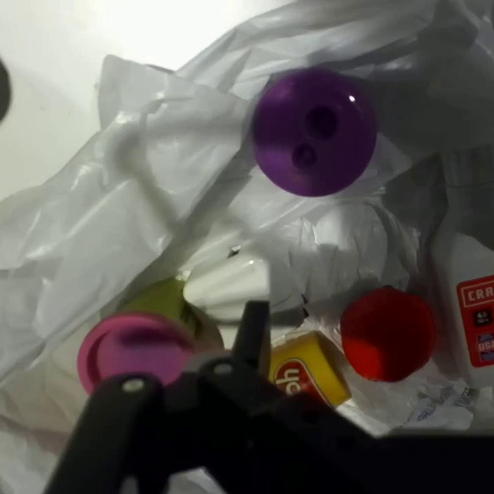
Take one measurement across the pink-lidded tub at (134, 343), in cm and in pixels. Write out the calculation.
Actual size ≈ 4.7 cm
Edges: (77, 357), (192, 342)
Size in pixels = √((192 − 77)² + (357 − 342)²) = 116 px
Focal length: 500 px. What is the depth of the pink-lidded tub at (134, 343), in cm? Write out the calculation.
Distance = focal length × actual size / size in pixels = 500 × 4.7 / 116 = 20.3 cm
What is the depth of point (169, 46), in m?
0.219
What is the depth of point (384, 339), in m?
0.226
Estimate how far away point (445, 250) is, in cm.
22.3
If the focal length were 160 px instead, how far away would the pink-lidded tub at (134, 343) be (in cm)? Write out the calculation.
Distance = focal length × actual size / size in pixels = 160 × 4.7 / 116 = 6.5 cm
